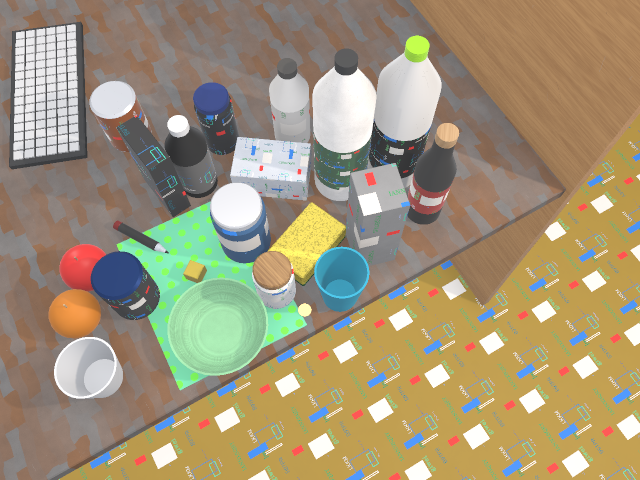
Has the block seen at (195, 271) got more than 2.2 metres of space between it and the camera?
No.

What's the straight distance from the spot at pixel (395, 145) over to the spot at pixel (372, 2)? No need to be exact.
Approx. 0.44 metres.

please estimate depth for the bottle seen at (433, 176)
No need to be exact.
Approx. 0.90 metres.

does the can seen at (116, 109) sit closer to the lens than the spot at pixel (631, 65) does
No.

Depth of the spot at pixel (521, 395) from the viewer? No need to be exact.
Approx. 1.55 metres.

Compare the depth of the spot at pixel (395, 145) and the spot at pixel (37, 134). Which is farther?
The spot at pixel (37, 134).

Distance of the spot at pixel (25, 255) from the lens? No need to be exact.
Approx. 1.02 metres.

